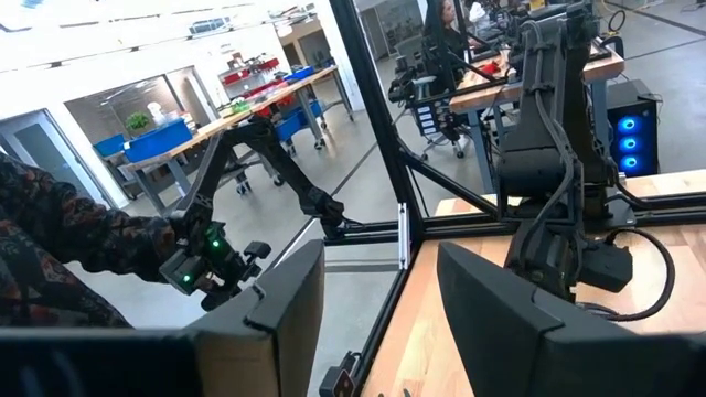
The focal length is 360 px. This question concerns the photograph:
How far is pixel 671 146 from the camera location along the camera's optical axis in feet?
7.608

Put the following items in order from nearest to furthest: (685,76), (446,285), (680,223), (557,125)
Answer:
(446,285) → (557,125) → (680,223) → (685,76)

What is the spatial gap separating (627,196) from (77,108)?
5.819m

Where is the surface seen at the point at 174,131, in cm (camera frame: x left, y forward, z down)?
(171.1, 345.2, -62.2)

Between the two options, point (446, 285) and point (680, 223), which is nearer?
point (446, 285)

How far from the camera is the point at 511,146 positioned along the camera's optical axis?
1.299 ft

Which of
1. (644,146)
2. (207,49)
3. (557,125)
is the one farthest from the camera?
(207,49)

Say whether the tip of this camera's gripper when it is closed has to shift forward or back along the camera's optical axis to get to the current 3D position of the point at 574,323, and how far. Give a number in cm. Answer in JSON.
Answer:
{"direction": "back", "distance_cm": 4.9}

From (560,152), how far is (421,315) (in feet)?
1.325

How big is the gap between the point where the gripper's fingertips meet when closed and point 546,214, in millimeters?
311

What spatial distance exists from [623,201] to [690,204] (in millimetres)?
96

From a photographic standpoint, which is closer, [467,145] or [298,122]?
[467,145]

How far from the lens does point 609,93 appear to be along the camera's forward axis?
2.184m

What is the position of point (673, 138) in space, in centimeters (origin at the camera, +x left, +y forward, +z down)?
(-216.9, 238.5, -38.7)

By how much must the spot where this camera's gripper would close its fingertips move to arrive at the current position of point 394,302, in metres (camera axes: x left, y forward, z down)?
(-0.075, 0.605, 0.195)

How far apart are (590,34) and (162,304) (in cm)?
324.9

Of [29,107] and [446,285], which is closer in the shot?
[446,285]

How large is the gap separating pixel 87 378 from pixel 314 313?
0.058m

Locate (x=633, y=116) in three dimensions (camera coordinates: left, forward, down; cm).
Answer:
(-156.2, 195.8, -44.0)

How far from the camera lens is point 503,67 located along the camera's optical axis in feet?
6.871

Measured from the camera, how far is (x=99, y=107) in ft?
15.573

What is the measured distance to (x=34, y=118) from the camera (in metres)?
4.456

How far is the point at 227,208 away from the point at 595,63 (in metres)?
4.014

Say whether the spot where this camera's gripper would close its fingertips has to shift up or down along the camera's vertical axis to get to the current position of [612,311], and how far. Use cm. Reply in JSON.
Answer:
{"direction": "down", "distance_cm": 15.2}

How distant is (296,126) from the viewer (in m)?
5.047

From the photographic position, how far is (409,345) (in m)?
0.603

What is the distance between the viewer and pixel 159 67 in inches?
200.45
